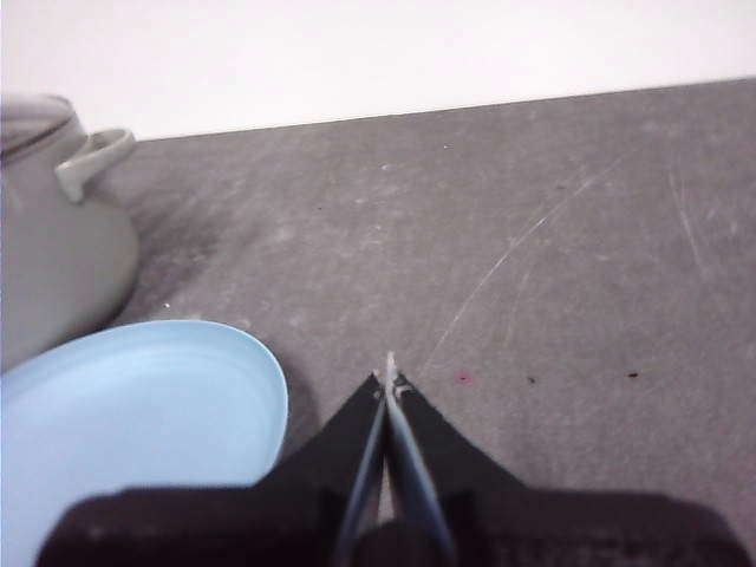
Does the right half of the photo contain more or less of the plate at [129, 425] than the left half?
less
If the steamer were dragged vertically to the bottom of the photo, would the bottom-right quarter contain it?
no
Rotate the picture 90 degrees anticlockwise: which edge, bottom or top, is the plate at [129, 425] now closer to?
bottom
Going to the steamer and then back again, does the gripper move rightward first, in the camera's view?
no
